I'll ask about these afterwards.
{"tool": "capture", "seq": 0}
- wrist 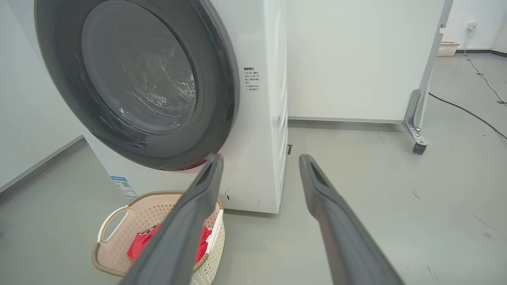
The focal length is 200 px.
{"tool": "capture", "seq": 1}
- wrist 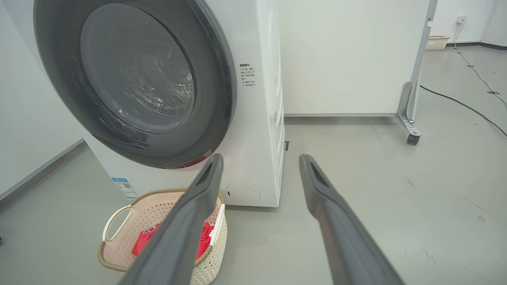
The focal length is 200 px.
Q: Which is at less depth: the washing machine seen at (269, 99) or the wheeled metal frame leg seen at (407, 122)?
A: the washing machine
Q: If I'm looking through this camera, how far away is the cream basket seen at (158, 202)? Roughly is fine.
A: 58 cm
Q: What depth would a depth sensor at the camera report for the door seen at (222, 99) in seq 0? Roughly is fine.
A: 37 cm
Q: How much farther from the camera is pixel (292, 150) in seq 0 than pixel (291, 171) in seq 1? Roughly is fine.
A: 13 cm
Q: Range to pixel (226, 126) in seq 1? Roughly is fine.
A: 42 cm
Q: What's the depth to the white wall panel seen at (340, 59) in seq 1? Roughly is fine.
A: 85 cm
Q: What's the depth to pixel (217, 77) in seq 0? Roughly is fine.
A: 35 cm
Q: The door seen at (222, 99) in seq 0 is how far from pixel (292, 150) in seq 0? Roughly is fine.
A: 60 cm
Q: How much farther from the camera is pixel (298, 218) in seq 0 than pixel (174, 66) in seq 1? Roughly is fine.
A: 16 cm
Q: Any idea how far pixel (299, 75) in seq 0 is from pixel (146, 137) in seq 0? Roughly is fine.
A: 71 cm
